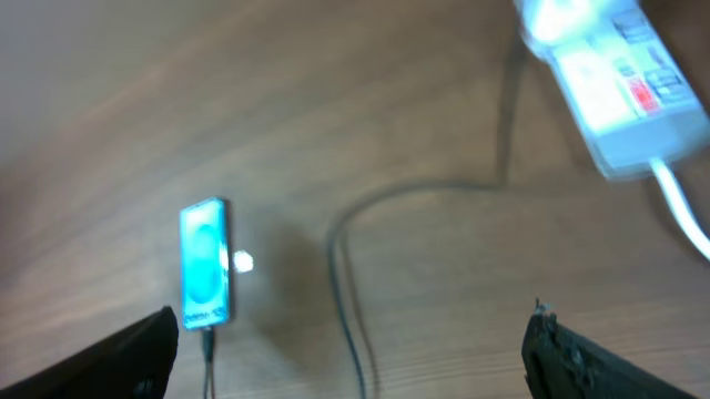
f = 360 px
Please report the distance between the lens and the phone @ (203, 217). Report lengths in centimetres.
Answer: The camera is 43.8 cm from the phone @ (203, 217).
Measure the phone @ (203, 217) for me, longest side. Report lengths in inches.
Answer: Maybe 5.8 in.
